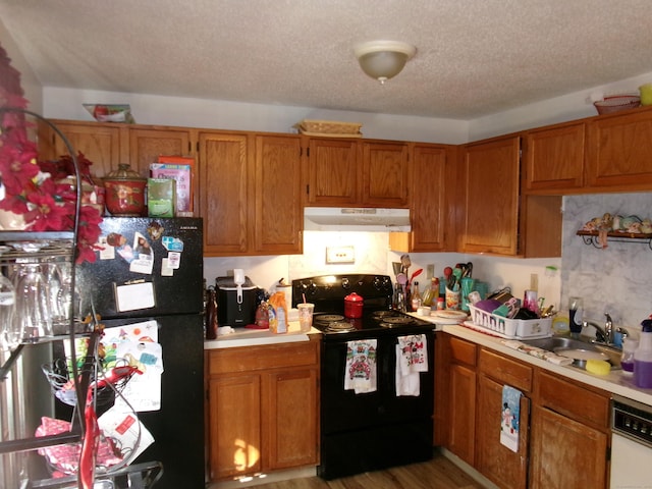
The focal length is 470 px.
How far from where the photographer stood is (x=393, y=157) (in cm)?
324

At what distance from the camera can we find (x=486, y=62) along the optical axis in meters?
2.32

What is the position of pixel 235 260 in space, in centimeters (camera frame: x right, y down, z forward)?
(-61, 11, 316)

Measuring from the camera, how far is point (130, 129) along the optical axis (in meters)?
2.71

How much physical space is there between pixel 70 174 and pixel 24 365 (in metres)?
0.84

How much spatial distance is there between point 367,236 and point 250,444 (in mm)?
1659

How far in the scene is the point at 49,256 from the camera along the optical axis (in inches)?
37.0

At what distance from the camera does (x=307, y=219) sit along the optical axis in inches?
120

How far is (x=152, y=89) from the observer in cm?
287

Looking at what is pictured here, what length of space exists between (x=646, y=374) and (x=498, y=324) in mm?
917

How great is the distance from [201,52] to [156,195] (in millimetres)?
735

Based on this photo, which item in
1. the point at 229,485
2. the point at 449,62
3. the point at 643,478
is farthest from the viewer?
the point at 229,485

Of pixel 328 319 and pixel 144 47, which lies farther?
pixel 328 319

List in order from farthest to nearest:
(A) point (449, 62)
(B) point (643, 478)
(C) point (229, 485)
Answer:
(C) point (229, 485)
(A) point (449, 62)
(B) point (643, 478)

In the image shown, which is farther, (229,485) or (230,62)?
(229,485)

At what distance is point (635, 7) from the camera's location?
5.58ft

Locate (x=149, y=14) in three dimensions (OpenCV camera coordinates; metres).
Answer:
(-0.68, -0.89, 1.80)

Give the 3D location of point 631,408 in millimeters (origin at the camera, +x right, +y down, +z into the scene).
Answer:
(1301, 697, 1985)

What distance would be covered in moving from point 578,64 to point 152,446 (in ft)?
9.58

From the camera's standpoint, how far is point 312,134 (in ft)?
9.96

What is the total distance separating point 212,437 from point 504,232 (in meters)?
2.19

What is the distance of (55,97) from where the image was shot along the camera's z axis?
2816 millimetres

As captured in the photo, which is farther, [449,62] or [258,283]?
[258,283]
